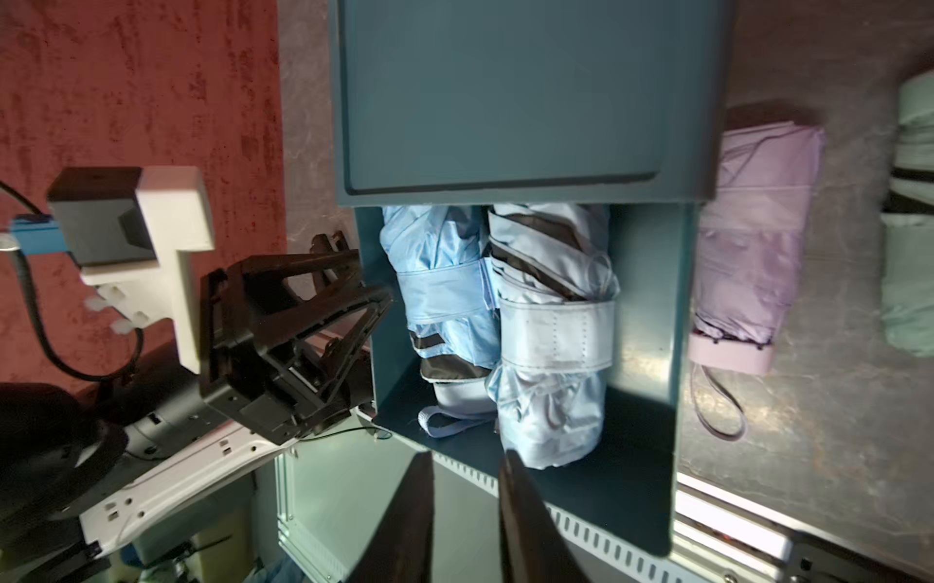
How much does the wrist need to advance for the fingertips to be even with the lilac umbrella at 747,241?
About 16.6 cm.
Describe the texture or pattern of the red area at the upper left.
It has a mottled, streaky pattern of darker patches on red.
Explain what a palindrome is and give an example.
A palindrome is a word or phrase that reads the same forwards and backwards, such as "level".
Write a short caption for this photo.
Folded umbrellas and a robot arm
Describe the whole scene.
Seen from above, an open teal container holds two folded blue umbrellas, with a purple one and a greenish one lying on the dark surface to the right. A black robotic arm with a gripper reaches in from the left, over a red patterned area. The dark tips of another gripper show at the bottom edge.
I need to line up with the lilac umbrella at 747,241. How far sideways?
Best guess: 20.7 cm to the right.
